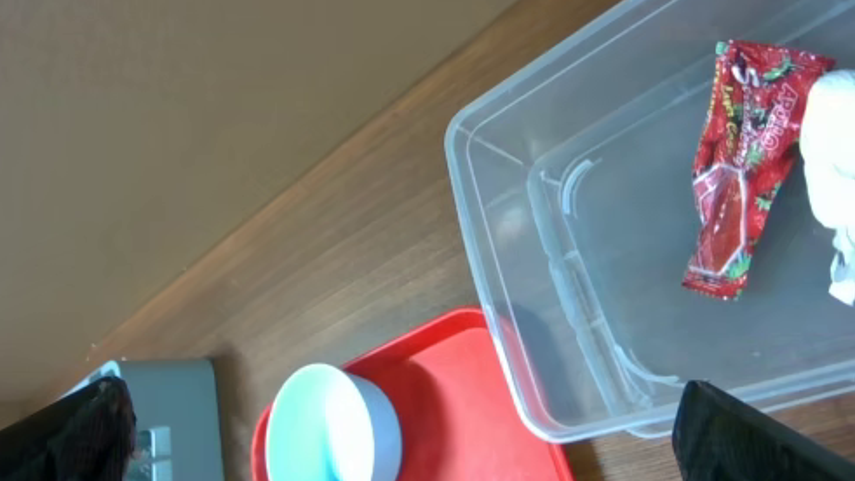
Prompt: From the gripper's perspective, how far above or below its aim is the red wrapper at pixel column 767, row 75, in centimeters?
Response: Roughly 0.8 cm up.

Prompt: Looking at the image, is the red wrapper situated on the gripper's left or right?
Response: Hmm, right.

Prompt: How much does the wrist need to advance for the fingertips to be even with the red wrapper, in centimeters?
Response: Around 22.5 cm to go.

